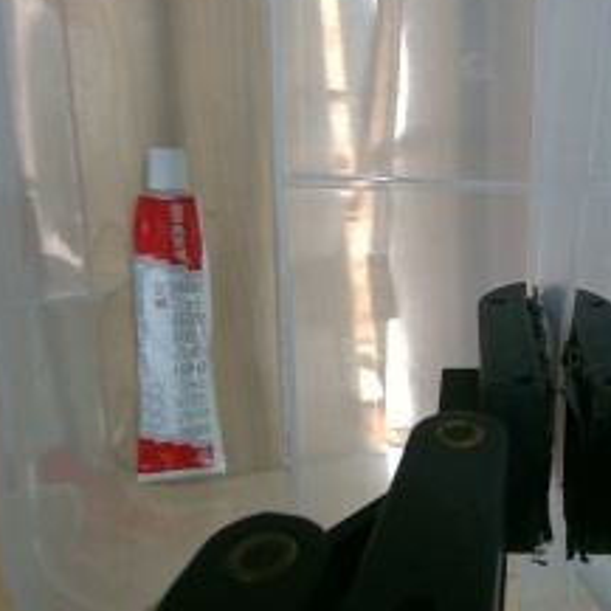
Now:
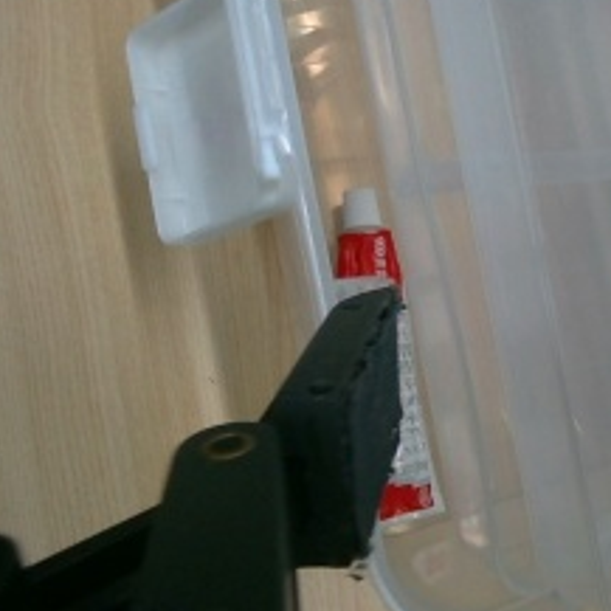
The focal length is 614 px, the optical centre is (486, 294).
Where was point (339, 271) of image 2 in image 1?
[134, 234]
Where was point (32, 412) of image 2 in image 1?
out of view
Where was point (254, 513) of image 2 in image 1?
on the gripper
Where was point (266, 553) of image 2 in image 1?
on the gripper
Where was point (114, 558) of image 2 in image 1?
on the gripper
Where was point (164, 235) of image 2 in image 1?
out of view
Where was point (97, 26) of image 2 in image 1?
out of view
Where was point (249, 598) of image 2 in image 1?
on the gripper
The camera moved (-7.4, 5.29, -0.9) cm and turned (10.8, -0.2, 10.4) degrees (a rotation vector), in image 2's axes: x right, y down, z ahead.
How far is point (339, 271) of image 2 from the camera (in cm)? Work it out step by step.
In image 1: (134, 234)
Lens distortion: small
Without the rotation = (134, 234) rotated by (-10.8, 0.2, -10.4) degrees = (139, 414)
Parallax in x = 139 - 339 = -200 px
Pixels from centre = 139 - 486 = -347 px
Depth = (focal length * move right - pixels from centre * move ahead) / parallax = (614 * (-7.4) - (-347) * (-0.9)) / (-200) = (-4543.6 - 312.3) / (-200) = -4855.9 / (-200) = 24.3 cm
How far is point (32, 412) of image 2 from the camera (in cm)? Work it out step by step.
In image 1: out of view, so can't triangulate
Depth: about 20.5 cm
